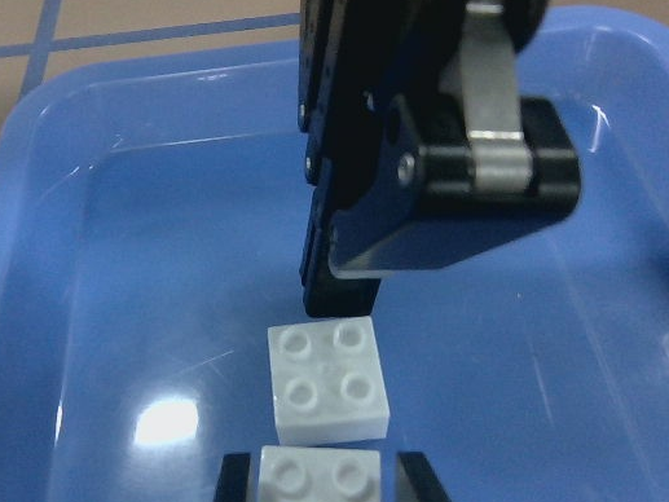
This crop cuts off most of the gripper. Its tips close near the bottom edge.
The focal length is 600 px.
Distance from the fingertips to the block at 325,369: 1.3 inches.
